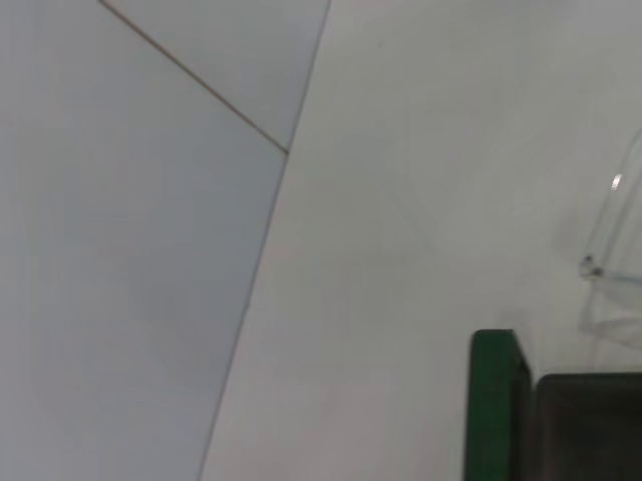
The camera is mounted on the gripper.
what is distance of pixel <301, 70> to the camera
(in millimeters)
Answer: Pixel <301, 70> sits about 551 millimeters away.
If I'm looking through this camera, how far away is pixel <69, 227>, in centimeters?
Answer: Around 36 centimeters.
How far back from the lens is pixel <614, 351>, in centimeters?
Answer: The camera is 29 centimeters from pixel <614, 351>.
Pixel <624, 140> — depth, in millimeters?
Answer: It's about 333 millimeters away.
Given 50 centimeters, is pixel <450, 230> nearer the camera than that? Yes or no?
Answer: Yes.
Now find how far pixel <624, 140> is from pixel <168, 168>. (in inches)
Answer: 11 inches
